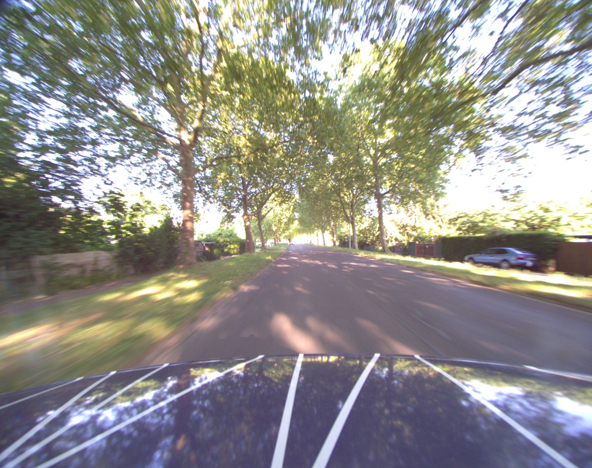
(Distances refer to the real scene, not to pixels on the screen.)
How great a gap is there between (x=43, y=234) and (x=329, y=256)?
1931cm

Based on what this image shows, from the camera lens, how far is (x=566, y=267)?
1170 cm

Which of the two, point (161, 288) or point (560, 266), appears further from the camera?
point (560, 266)

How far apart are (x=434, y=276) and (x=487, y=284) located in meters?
2.14

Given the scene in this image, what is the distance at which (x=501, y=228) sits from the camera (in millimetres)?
16064

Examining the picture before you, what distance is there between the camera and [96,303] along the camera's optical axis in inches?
236

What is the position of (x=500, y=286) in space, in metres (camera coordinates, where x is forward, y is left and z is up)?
(6.64, -6.26, -1.61)

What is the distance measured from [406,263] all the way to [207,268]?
37.3 ft

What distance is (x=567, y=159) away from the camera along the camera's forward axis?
8870 mm

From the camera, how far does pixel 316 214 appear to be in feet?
154

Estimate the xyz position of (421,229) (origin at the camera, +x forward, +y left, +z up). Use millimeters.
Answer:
(30621, -17442, 538)

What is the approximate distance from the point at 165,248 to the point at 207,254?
379 inches

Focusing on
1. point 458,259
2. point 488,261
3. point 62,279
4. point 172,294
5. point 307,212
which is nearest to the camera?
point 172,294

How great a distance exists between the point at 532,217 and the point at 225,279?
23207 millimetres

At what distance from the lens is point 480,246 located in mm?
17332

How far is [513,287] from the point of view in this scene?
6403 mm

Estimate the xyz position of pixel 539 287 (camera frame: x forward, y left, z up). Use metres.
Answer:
(6.45, -7.26, -1.59)

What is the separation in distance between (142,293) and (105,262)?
8865 millimetres

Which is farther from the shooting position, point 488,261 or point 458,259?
point 458,259

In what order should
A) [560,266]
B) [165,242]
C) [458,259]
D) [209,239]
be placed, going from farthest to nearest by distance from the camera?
[209,239] > [458,259] > [165,242] > [560,266]

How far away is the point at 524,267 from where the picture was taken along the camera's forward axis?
12701 millimetres

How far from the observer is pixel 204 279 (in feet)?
30.2

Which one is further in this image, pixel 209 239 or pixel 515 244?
pixel 209 239
